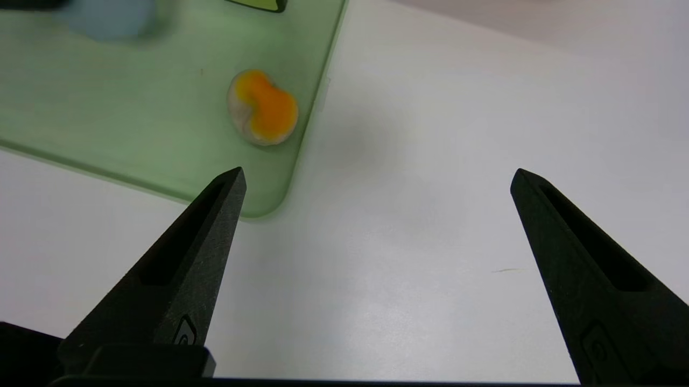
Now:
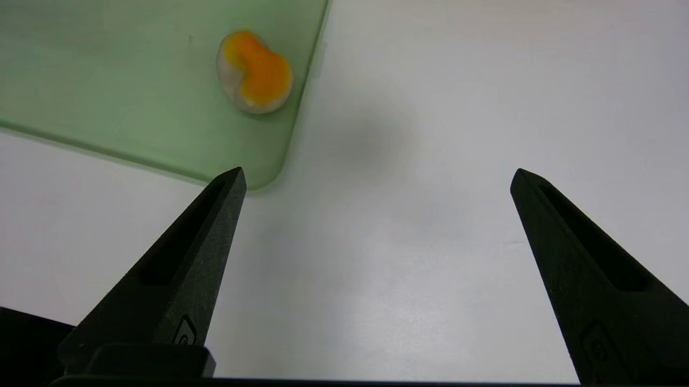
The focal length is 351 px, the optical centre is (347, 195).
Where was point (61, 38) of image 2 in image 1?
[80, 67]
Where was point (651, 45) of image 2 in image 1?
[629, 92]
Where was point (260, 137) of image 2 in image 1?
[264, 167]
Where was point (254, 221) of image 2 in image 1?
[256, 246]
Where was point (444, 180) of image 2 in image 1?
[438, 212]
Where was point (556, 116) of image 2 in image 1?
[543, 155]
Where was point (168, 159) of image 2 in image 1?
[176, 185]
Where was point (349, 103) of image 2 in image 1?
[350, 137]
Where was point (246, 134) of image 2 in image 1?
[252, 163]
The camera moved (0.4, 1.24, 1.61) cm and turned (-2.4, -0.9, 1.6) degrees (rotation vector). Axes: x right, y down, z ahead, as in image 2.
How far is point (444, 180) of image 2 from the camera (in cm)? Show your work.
Same point in image 1: (438, 212)
Lens distortion: small
Corrected for the turn = (438, 212) rotated by (2.4, 0.9, -1.6) degrees = (444, 195)
Shift in y = 195 - 180 = 15 px
Pixels from centre = 195 - 195 = 0 px
Depth = (focal length · move down - pixels from centre · move ahead) / shift = (351 · 1.24 - 0 · 1.61) / 15 = (435.24 - 0) / 15 = 435.24 / 15 = 29.0 cm
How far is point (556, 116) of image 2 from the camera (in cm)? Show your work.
Same point in image 1: (543, 155)
Lens distortion: small
Corrected for the turn = (543, 155) rotated by (2.4, 0.9, -1.6) degrees = (550, 134)
Shift in y = 134 - 116 = 18 px
Pixels from centre = 134 - 195 = -61 px
Depth = (focal length · move down - pixels from centre · move ahead) / shift = (351 · 1.24 - (-61) · 1.61) / 18 = (435.24 - (-98.21)) / 18 = 533.45 / 18 = 29.6 cm
